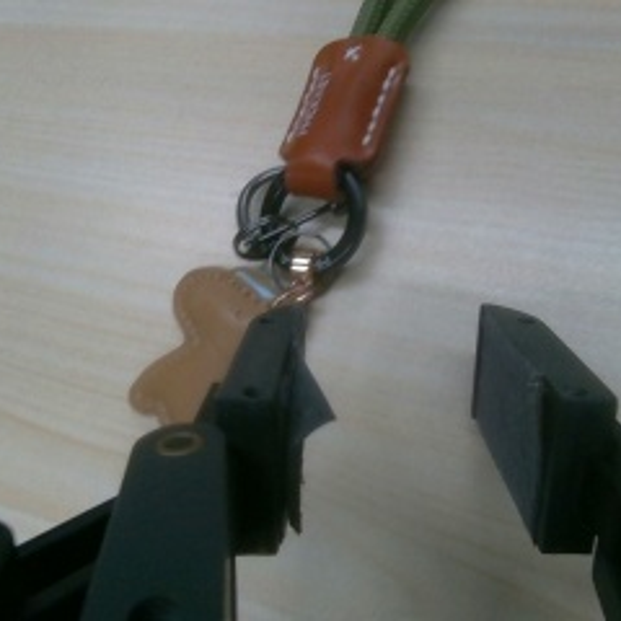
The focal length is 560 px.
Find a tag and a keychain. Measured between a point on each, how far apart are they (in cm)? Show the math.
Tag: at (221, 296), depth ≈ 13.4 cm
Keychain: at (306, 192), depth ≈ 13.2 cm
Gap across the image ≈ 3.2 cm
Depth gap = 13.4 - 13.2 = 0.2 cm
Straight-line distance = √(gap across the image² + depth gap²) = √(3.2² + 0.2²) = 3.2 cm
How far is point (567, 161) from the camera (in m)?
0.126
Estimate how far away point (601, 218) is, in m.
0.123
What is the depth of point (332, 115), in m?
0.129
